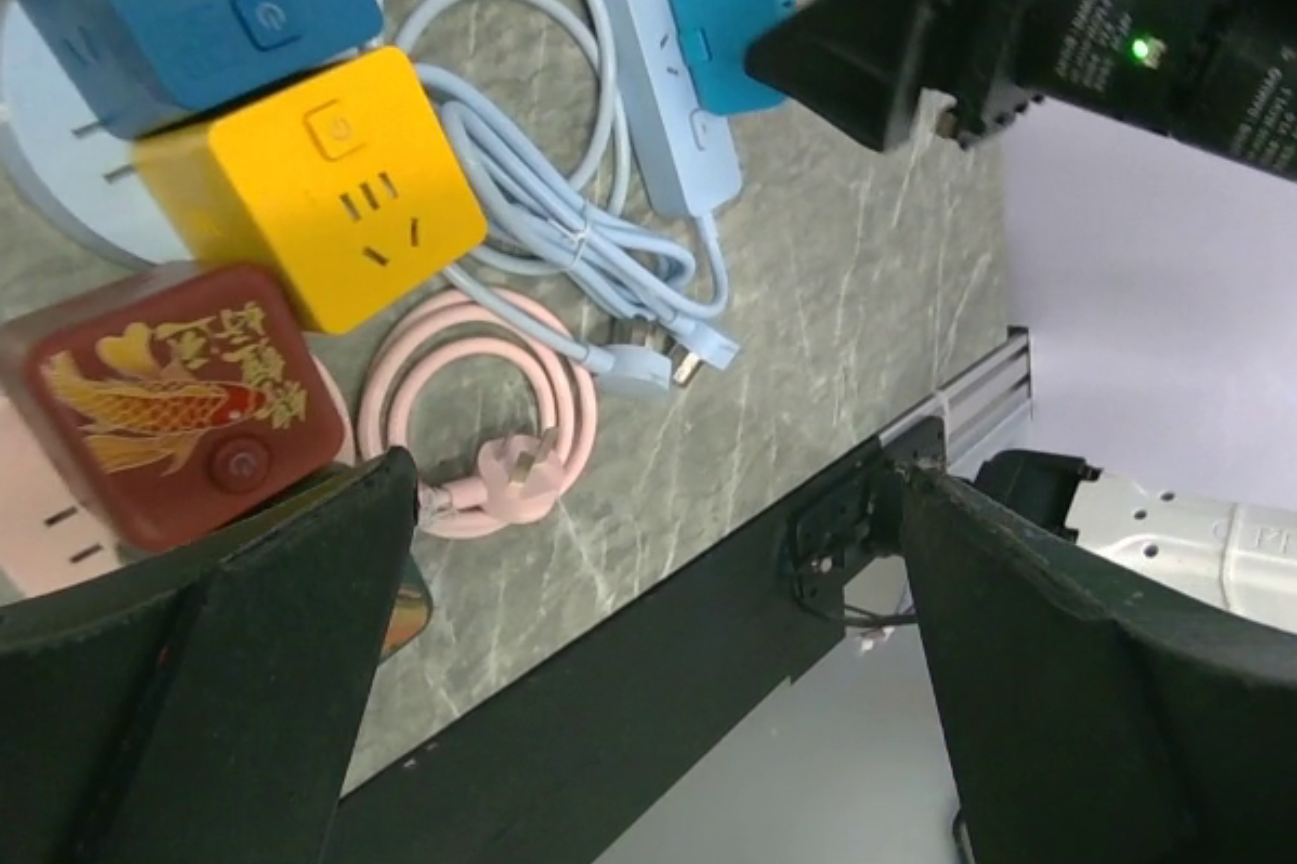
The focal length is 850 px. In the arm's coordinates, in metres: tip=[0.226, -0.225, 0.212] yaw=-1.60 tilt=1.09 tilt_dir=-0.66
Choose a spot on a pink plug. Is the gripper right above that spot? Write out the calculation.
Pink plug: pixel (522, 470)
Where the gripper would land: (344, 416)
Offset right in the picture ≈ 0.100 m
Offset up in the picture ≈ -0.036 m
Picture right, in the arm's axes = (cos(yaw), sin(yaw)) = (cos(-1.60), sin(-1.60)) = (-0.029, -1.000)
Picture up, in the arm's axes = (-sin(yaw), cos(yaw)) = (1.000, -0.029)
Move = offset right × picture right + offset up × picture up = 0.100 × (-0.029, -1.000) + (-0.036) × (1.000, -0.029) = (-0.039, -0.099) m
New position = tip + move = (0.226, -0.225) + (-0.039, -0.099) = (0.187, -0.324) m
Distance to move = √((-0.039)² + (-0.099)²) = 0.106 m
Lined up (within 0.02 m)? 0.106 ≥ 0.02, so no
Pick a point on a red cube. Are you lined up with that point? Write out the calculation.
Red cube: pixel (169, 393)
Where the gripper would land: (344, 416)
Offset right in the picture ≈ -0.041 m
Offset up in the picture ≈ 0.010 m
Picture right, in the arm's axes = (cos(yaw), sin(yaw)) = (cos(-1.60), sin(-1.60)) = (-0.029, -1.000)
Picture up, in the arm's axes = (-sin(yaw), cos(yaw)) = (1.000, -0.029)
Move = offset right × picture right + offset up × picture up = -0.041 × (-0.029, -1.000) + 0.010 × (1.000, -0.029) = (0.011, 0.041) m
New position = tip + move = (0.226, -0.225) + (0.011, 0.041) = (0.237, -0.184) m
Distance to move = √(0.011² + 0.041²) = 0.042 m
Lined up (within 0.02 m)? 0.042 ≥ 0.02, so no
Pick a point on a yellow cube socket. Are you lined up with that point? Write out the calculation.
Yellow cube socket: pixel (330, 182)
Where the gripper would land: (344, 416)
Offset right in the picture ≈ -0.004 m
Offset up in the picture ≈ 0.061 m
Picture right, in the arm's axes = (cos(yaw), sin(yaw)) = (cos(-1.60), sin(-1.60)) = (-0.029, -1.000)
Picture up, in the arm's axes = (-sin(yaw), cos(yaw)) = (1.000, -0.029)
Move = offset right × picture right + offset up × picture up = -0.004 × (-0.029, -1.000) + 0.061 × (1.000, -0.029) = (0.061, 0.002) m
New position = tip + move = (0.226, -0.225) + (0.061, 0.002) = (0.287, -0.223) m
Distance to move = √(0.061² + 0.002²) = 0.061 m
Lined up (within 0.02 m)? 0.061 ≥ 0.02, so no
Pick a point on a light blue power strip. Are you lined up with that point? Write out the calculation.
Light blue power strip: pixel (685, 150)
Where the gripper would land: (344, 416)
Offset right in the picture ≈ 0.193 m
Offset up in the picture ≈ 0.103 m
Picture right, in the arm's axes = (cos(yaw), sin(yaw)) = (cos(-1.60), sin(-1.60)) = (-0.029, -1.000)
Picture up, in the arm's axes = (-sin(yaw), cos(yaw)) = (1.000, -0.029)
Move = offset right × picture right + offset up × picture up = 0.193 × (-0.029, -1.000) + 0.103 × (1.000, -0.029) = (0.097, -0.196) m
New position = tip + move = (0.226, -0.225) + (0.097, -0.196) = (0.323, -0.421) m
Distance to move = √(0.097² + (-0.196)²) = 0.219 m
Lined up (within 0.02 m)? 0.219 ≥ 0.02, so no
